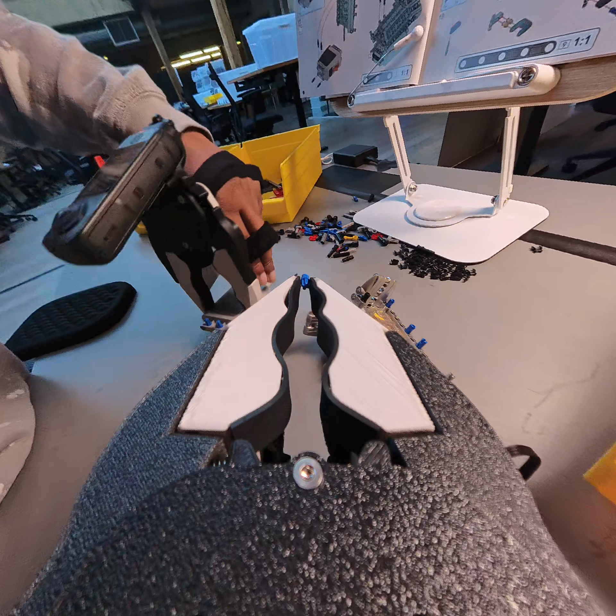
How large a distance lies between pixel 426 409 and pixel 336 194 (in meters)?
0.546

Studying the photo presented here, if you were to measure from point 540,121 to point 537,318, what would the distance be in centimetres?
198.4

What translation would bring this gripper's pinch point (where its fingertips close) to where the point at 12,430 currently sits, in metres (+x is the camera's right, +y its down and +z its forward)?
(-0.277, 0.129, 0.090)

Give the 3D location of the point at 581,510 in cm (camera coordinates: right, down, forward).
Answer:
(14.9, 11.0, 14.0)

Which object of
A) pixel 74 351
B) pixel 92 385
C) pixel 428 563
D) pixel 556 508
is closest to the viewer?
pixel 428 563

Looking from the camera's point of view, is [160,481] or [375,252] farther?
[375,252]

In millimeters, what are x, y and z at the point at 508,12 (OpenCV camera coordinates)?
(159, -234, 205)

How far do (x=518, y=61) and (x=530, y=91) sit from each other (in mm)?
29

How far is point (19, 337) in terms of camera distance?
0.373 m

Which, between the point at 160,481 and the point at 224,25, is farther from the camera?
the point at 224,25

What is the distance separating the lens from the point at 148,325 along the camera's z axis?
35.9 cm

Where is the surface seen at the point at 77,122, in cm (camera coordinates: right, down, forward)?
(-22.2, -17.9, 24.9)

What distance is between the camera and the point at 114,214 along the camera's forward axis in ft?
0.519

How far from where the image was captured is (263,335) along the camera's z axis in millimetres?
94

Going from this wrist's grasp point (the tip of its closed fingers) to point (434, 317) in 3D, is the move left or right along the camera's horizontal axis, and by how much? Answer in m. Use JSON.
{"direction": "right", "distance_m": 0.126}

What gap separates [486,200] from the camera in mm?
382

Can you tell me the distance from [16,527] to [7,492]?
0.135ft

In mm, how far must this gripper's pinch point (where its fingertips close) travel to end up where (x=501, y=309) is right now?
206

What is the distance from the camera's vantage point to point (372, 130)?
3.723 m

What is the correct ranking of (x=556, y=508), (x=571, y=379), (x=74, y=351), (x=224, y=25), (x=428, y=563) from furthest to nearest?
1. (x=224, y=25)
2. (x=74, y=351)
3. (x=571, y=379)
4. (x=556, y=508)
5. (x=428, y=563)

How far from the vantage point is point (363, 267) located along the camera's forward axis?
13.43 inches

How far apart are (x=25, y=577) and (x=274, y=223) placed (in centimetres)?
49.8

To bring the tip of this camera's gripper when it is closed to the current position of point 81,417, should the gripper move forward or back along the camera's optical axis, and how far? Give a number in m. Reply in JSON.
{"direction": "forward", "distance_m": 0.114}

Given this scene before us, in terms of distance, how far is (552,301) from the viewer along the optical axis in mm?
238

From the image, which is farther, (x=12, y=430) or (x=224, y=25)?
(x=224, y=25)

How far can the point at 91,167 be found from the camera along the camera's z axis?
264.8 centimetres

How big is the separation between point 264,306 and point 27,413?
346 millimetres
